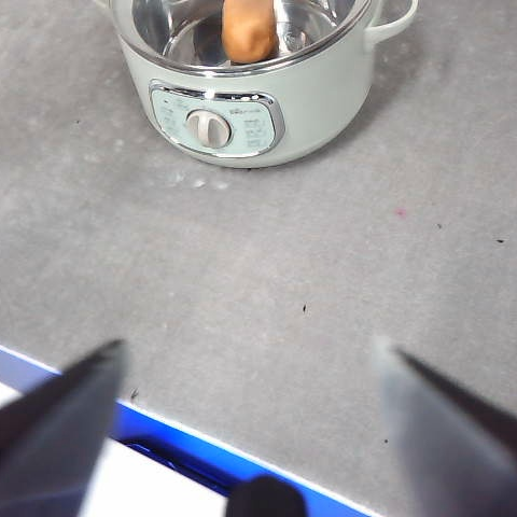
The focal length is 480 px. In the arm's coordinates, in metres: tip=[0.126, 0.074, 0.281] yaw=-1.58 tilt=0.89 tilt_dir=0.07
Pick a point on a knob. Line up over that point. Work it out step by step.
Knob: at (209, 128)
Going straight down, the gripper lands at: (289, 468)
Error right in the image: about -0.059 m
Error up in the image: about 0.260 m
Image right, in the arm's axes = (cos(yaw), sin(yaw)) = (cos(-1.58), sin(-1.58)) = (-0.009, -1.000)
Image up, in the arm's axes = (-sin(yaw), cos(yaw)) = (1.000, -0.009)
Move = error right * image right + error up * image up = -0.059 * (-0.009, -1.000) + 0.260 * (1.000, -0.009) = (0.261, 0.057) m
New position = tip + move = (0.126, 0.074) + (0.261, 0.057) = (0.387, 0.131) m
Distance to move = sqrt(0.261^2 + 0.057^2) = 0.267 m
Lined up to begin with (within 0.02 m)? 0.267 >= 0.02, so no
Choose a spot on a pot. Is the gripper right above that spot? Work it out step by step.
Pot: at (264, 113)
Going straight down, the gripper lands at: (289, 468)
Error right in the image: about -0.011 m
Error up in the image: about 0.264 m
Image right, in the arm's axes = (cos(yaw), sin(yaw)) = (cos(-1.58), sin(-1.58)) = (-0.009, -1.000)
Image up, in the arm's axes = (-sin(yaw), cos(yaw)) = (1.000, -0.009)
Move = error right * image right + error up * image up = -0.011 * (-0.009, -1.000) + 0.264 * (1.000, -0.009) = (0.264, 0.009) m
New position = tip + move = (0.126, 0.074) + (0.264, 0.009) = (0.390, 0.083) m
Distance to move = sqrt(0.264^2 + 0.009^2) = 0.264 m
Lined up (within 0.02 m)? 0.264 >= 0.02, so no
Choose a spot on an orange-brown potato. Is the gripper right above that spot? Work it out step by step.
Orange-brown potato: at (249, 37)
Going straight down, the gripper lands at: (289, 468)
Error right in the image: about -0.026 m
Error up in the image: about 0.365 m
Image right, in the arm's axes = (cos(yaw), sin(yaw)) = (cos(-1.58), sin(-1.58)) = (-0.009, -1.000)
Image up, in the arm's axes = (-sin(yaw), cos(yaw)) = (1.000, -0.009)
Move = error right * image right + error up * image up = -0.026 * (-0.009, -1.000) + 0.365 * (1.000, -0.009) = (0.365, 0.023) m
New position = tip + move = (0.126, 0.074) + (0.365, 0.023) = (0.491, 0.097) m
Distance to move = sqrt(0.365^2 + 0.023^2) = 0.366 m
Lined up (within 0.02 m)? 0.366 >= 0.02, so no
